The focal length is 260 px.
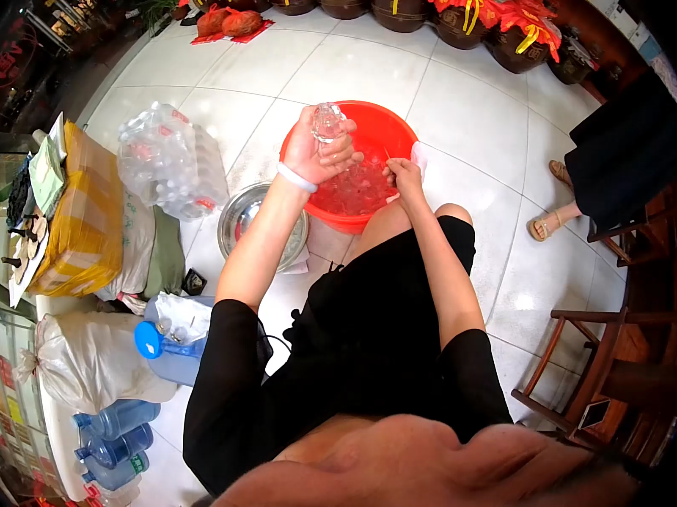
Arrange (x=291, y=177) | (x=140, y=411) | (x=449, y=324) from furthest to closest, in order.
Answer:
(x=140, y=411)
(x=449, y=324)
(x=291, y=177)

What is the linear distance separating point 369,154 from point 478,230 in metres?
0.478

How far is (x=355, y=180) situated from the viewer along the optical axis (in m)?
0.796

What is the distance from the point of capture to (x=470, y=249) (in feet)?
1.566

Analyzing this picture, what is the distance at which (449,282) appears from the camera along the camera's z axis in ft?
1.240

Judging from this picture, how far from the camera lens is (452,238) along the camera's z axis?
1.554 ft

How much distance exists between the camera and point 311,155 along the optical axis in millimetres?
316

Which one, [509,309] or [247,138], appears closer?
[509,309]

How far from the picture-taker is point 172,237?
0.850 meters

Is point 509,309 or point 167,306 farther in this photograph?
point 509,309

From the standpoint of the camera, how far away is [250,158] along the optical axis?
0.985 meters

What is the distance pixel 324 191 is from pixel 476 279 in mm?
616

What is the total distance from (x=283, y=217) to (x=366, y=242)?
230 millimetres

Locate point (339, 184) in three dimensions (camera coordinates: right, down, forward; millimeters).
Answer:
(5, -221, 812)

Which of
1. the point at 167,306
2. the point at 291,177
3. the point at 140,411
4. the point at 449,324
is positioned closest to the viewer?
the point at 291,177

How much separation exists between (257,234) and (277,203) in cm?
4.9

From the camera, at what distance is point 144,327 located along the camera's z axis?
0.544 meters

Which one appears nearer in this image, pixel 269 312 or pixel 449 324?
pixel 449 324

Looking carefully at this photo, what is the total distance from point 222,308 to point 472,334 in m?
0.364

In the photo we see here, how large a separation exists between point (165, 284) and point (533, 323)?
4.589 ft

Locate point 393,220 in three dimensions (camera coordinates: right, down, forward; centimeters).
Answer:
(10.5, -6.3, 49.1)

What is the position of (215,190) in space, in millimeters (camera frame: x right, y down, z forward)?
(-464, -241, 885)

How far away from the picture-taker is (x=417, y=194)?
43.5cm
